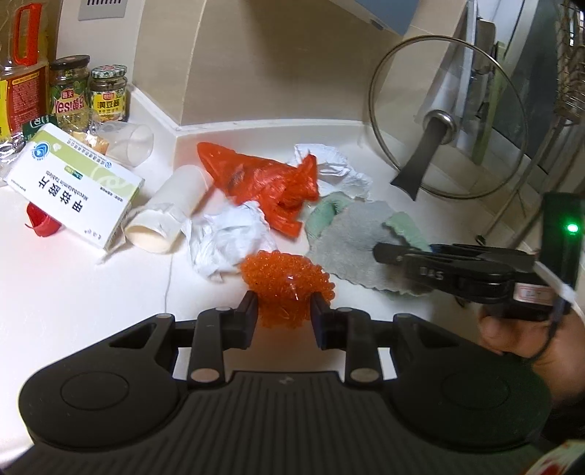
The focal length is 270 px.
Query: How much distance lies between point (365,348) and the orange plastic bag at pixel (263,183), point to point?
Result: roughly 8.0 inches
Query: The medicine box at pixel (77,183) and the orange plastic bag at pixel (263,183): which of them is farther from the lens?
Result: I think the orange plastic bag.
Query: The white kitchen counter at pixel (91,292) or point (221,344), farther from camera?
Result: Looks like the white kitchen counter at pixel (91,292).
Query: Report the depth value at the cardboard tube at pixel (168,216).
Result: It's roughly 8.3 inches from the lens.
Query: From the camera, how far is point (418,140)?
Result: It's 20.9 inches away.
Query: What's the distance to point (157,17) from the camera position?
Result: Around 10.3 inches.
